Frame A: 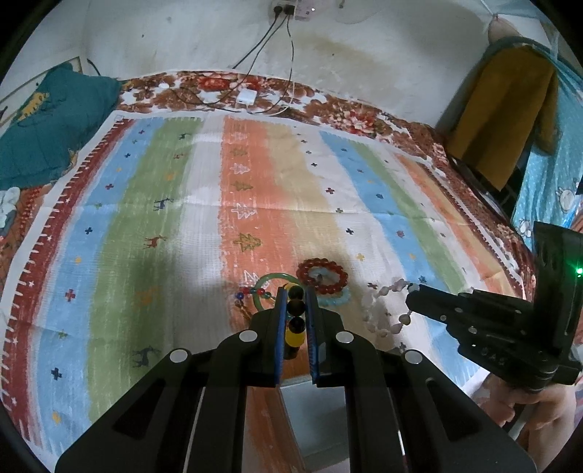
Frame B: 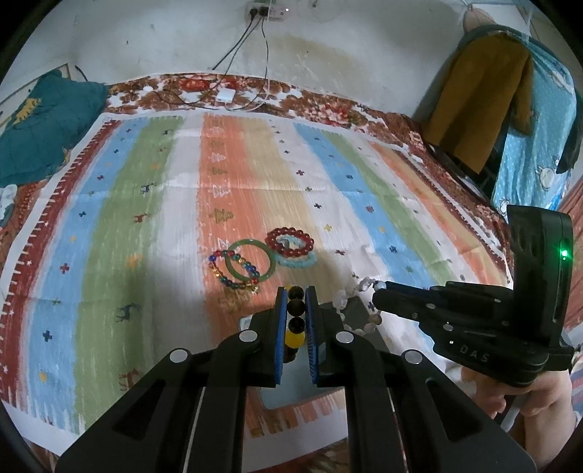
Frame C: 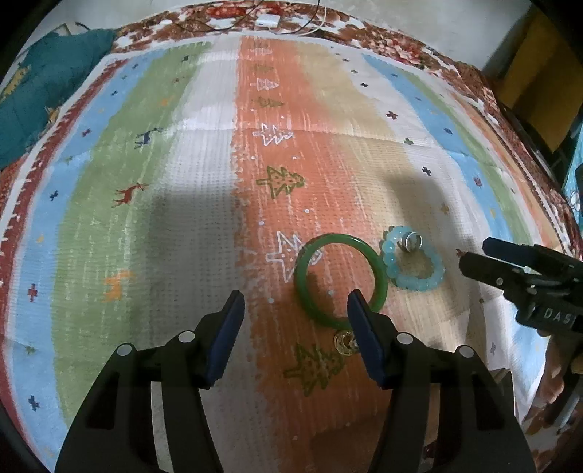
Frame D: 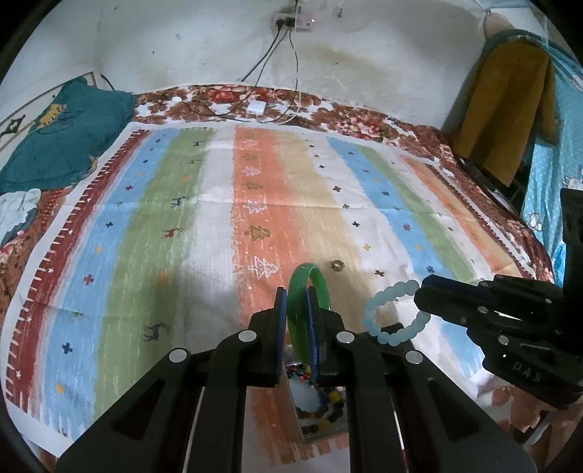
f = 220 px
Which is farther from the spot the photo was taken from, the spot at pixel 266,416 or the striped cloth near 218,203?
The striped cloth near 218,203
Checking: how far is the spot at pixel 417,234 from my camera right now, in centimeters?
46.3 centimeters
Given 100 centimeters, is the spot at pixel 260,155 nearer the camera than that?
Yes
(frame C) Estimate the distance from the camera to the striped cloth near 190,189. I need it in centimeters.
17.2 centimeters
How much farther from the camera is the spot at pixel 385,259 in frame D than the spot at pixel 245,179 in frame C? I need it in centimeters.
19.5 centimeters
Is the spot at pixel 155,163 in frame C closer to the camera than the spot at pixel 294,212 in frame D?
Yes
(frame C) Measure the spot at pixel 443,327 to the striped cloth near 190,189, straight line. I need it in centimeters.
25.6 centimeters
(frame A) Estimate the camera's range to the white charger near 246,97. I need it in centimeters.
71.8 centimeters
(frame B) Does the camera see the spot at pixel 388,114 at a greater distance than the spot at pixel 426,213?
Yes
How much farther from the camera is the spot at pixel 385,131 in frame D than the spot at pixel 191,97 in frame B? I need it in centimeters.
26.3 centimeters
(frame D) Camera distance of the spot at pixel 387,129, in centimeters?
94.9 centimeters
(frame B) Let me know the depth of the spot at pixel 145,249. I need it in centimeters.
27.1 centimeters
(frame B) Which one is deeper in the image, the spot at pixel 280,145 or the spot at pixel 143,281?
The spot at pixel 280,145
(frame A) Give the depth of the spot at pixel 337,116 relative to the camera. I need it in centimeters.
83.3 centimeters
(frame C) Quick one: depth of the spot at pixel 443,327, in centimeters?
16.0 centimeters
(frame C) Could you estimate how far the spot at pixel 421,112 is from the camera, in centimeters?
33.2 centimeters
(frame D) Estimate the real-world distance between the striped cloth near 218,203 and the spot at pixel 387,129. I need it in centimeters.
95.1 centimeters
